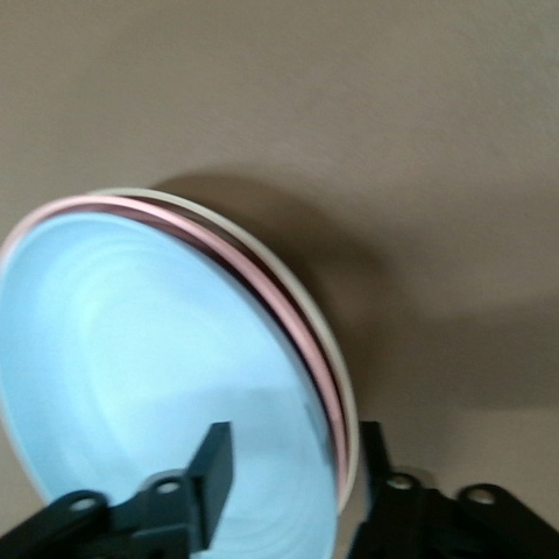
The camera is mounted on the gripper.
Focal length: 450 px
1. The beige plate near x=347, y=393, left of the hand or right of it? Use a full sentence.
With the gripper as reference, the beige plate near x=347, y=393 sits to the right.
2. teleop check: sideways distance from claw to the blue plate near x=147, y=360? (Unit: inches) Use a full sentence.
Lining my fingers up with the blue plate near x=147, y=360 takes a sideways move of 2.9 in left.
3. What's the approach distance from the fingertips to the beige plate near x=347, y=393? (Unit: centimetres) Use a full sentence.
Along where the gripper points, the separation between its tips and the beige plate near x=347, y=393 is 0.6 cm.
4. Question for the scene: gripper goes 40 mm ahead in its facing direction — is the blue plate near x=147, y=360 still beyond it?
Yes.
